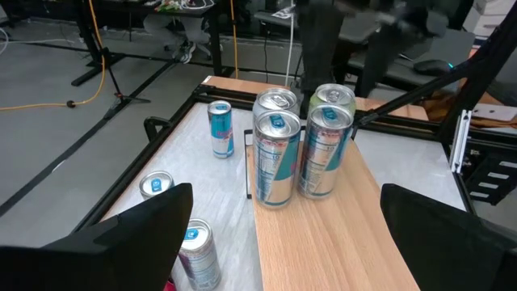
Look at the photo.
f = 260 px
- If the green can at x=334, y=94 slides left in the image, does the sideways gap between it and the silver can at x=157, y=182 get smaller?
- yes
- Which way should the gripper drift, right or left, to steer clear of the silver can at x=157, y=182?
- right
- Cutting away the image from the top down, is the green can at x=334, y=94 gone before the silver can at x=157, y=182?
- yes
